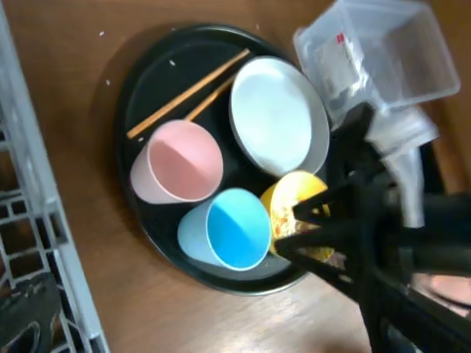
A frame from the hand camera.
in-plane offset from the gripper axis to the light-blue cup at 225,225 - right: 1.5 cm / down: 13.9 cm
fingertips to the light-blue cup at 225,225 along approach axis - 23.2 cm
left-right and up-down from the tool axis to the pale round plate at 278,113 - right: 9.9 cm / down: 5.9 cm
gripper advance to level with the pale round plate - 40.8 cm
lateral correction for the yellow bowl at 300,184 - right
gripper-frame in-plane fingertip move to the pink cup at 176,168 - left: 3.8 cm / down: 7.3 cm
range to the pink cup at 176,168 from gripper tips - 25.6 cm
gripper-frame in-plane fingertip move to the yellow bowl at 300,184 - right: 11.8 cm / down: 12.9 cm
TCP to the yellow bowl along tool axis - 31.0 cm
